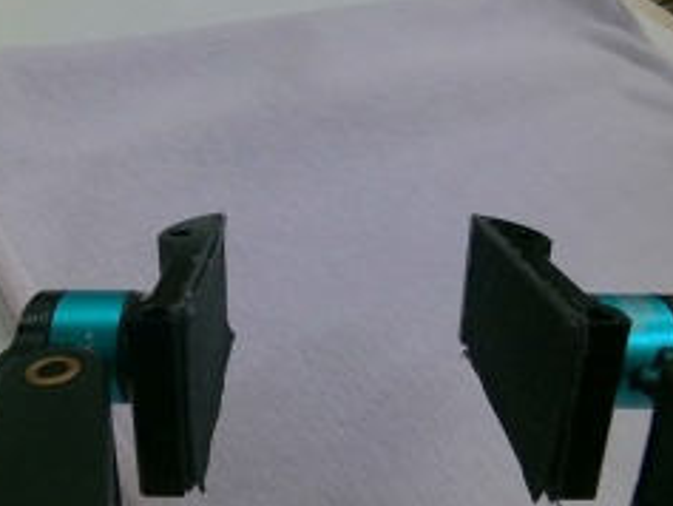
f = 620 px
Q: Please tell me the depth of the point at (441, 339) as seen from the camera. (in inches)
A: Looks like 7.2in.
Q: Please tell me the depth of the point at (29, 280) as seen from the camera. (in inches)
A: Looks like 5.9in.
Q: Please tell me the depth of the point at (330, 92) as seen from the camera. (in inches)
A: Looks like 9.7in.
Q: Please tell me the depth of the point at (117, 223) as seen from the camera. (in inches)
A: Looks like 6.8in.
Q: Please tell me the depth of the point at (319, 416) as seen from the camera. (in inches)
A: Looks like 6.1in.
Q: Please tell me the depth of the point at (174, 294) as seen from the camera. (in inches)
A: Looks like 3.0in.
